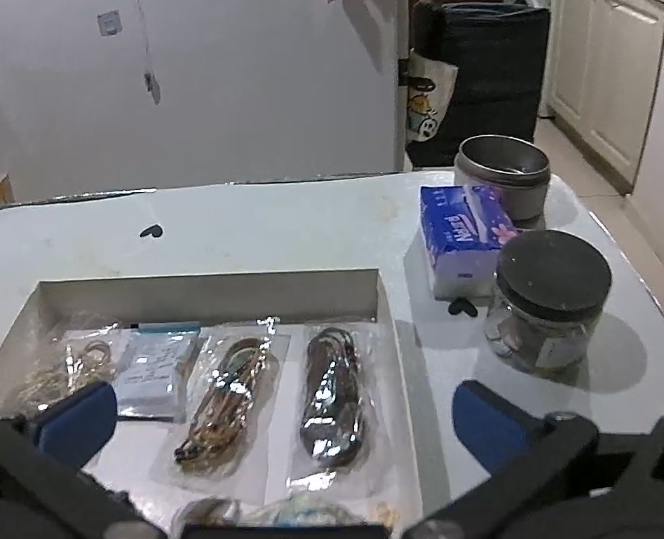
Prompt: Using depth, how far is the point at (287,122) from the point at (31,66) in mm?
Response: 677 millimetres.

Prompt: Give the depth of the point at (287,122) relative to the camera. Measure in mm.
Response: 1242 millimetres.

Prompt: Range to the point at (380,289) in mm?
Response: 437 millimetres.

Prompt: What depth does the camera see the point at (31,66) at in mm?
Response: 1081 millimetres.

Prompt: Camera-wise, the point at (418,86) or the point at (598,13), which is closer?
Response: The point at (418,86).

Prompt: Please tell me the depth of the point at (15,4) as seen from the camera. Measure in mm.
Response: 972 millimetres.

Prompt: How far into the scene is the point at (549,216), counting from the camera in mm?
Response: 576 millimetres.

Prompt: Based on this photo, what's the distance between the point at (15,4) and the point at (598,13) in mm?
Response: 2165 millimetres.

